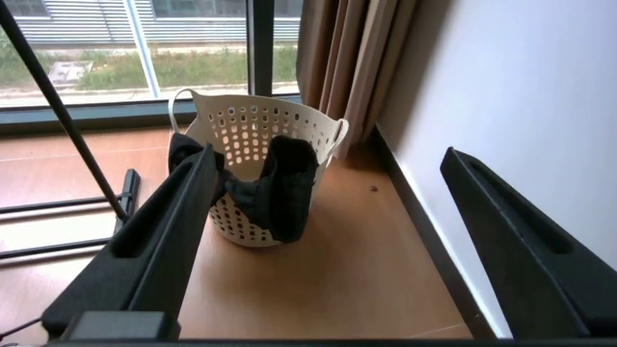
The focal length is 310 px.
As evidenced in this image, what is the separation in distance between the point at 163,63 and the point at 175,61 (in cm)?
5.5

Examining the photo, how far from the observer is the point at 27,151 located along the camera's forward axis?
1.126 m

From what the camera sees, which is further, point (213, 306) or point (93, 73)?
point (93, 73)

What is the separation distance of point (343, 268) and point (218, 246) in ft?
1.307

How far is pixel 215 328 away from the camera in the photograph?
0.812 m

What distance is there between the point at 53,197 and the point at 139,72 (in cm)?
65.1

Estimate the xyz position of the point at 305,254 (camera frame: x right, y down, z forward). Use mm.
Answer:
(-5, 257, 995)

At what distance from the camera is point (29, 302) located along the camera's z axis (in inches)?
31.58

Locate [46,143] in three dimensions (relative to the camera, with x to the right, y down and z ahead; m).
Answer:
(-0.985, -0.118, 1.168)

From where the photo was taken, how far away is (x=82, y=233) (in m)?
0.944

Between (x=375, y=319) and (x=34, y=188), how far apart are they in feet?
3.829

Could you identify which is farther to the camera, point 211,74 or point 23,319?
point 211,74

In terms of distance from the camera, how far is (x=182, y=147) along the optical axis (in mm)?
760

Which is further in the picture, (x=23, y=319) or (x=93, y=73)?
(x=93, y=73)

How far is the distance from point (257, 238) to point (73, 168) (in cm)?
74.0

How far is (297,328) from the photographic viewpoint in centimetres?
83.3

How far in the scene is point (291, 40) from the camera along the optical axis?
142.4cm

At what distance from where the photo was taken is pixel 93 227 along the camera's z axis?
3.146 feet

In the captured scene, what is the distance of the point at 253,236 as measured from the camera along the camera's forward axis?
2.934 feet

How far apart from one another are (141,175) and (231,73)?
26.11 inches

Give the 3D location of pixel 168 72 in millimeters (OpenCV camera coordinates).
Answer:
(-631, -463, 1414)
